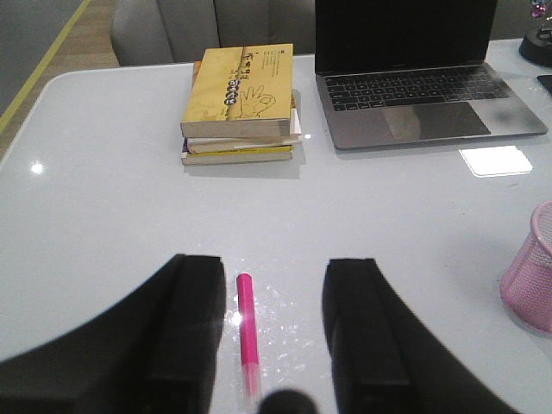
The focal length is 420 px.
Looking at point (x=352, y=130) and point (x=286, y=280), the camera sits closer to point (x=286, y=280).
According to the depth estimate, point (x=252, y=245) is 483 mm from the camera.
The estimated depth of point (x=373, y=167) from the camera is 571 mm.
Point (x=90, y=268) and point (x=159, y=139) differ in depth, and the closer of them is point (x=90, y=268).
